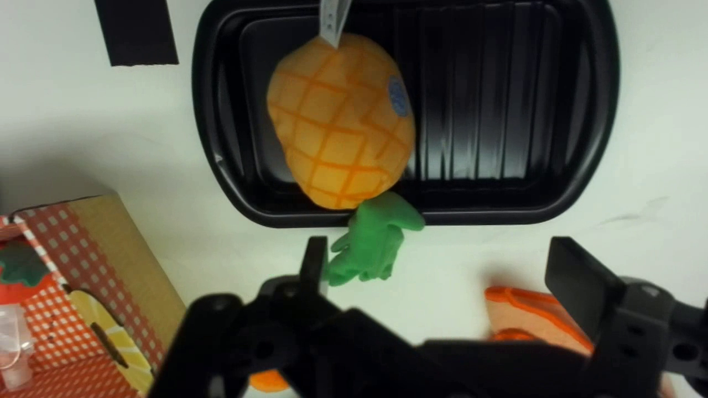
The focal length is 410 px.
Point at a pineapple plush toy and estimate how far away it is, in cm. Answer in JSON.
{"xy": [340, 112], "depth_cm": 20.4}
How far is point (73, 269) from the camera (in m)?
0.251
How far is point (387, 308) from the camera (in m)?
0.345
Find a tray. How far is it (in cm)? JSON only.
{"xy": [510, 62], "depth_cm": 25.9}
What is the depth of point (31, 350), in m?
0.381
